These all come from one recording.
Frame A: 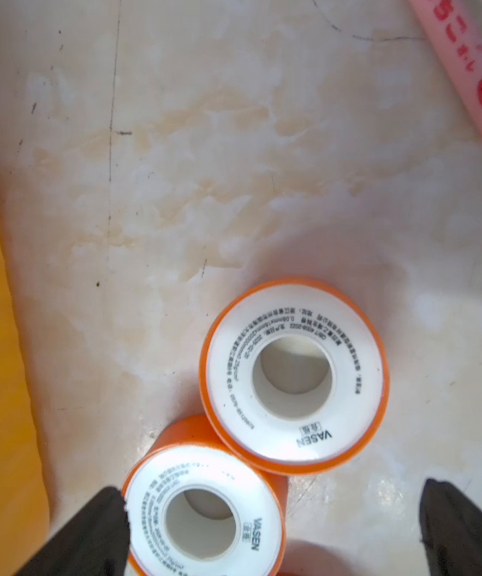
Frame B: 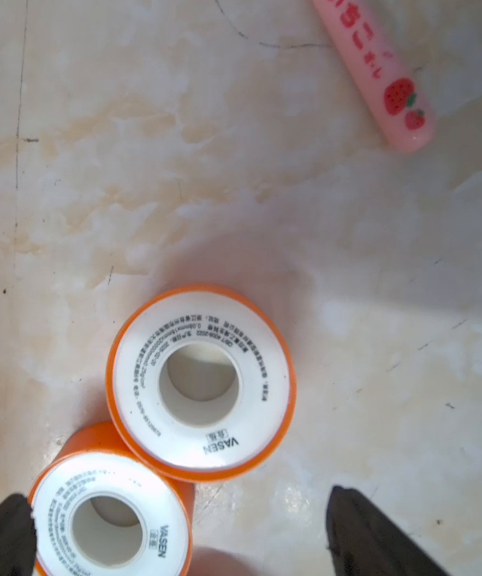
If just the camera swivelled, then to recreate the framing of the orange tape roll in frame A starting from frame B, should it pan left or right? Left.
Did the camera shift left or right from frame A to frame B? Right.
